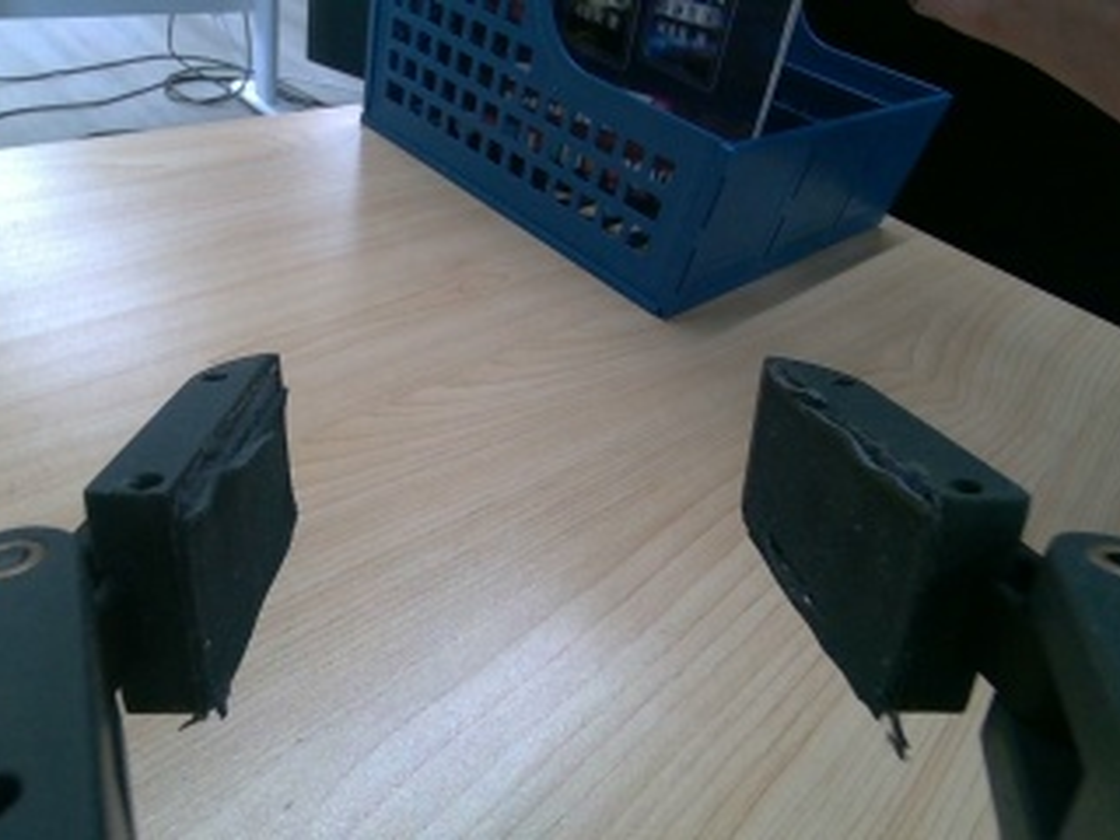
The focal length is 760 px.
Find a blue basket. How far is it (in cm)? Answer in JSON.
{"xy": [680, 208], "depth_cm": 34.8}
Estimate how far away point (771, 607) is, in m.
0.251
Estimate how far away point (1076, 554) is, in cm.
6.7
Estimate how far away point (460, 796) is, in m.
0.189
